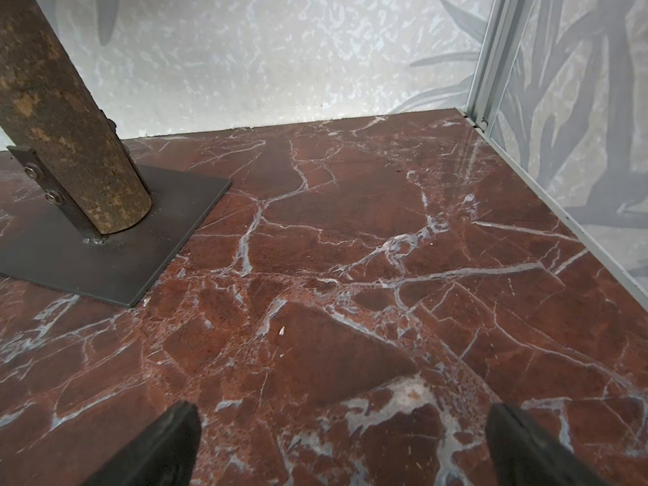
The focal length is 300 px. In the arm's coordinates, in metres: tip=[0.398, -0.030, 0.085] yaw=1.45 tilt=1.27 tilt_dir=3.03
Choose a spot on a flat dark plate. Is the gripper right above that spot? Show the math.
Flat dark plate: at (105, 249)
Where the gripper would land: (348, 475)
Offset right in the image ≈ -0.197 m
Offset up in the image ≈ 0.138 m
Image right, in the arm's axes = (cos(yaw), sin(yaw)) = (cos(1.45), sin(1.45)) = (0.121, 0.993)
Image up, in the arm's axes = (-sin(yaw), cos(yaw)) = (-0.993, 0.121)
Move = offset right · image right + offset up · image up = -0.197 · (0.121, 0.993) + 0.138 · (-0.993, 0.121) = (-0.161, -0.179) m
Goal = tip + move = (0.398, -0.030) + (-0.161, -0.179) = (0.237, -0.209) m
Distance to move = √((-0.161)² + (-0.179)²) = 0.241 m
Lined up (within 0.02 m)? 0.241 ≥ 0.02, so no
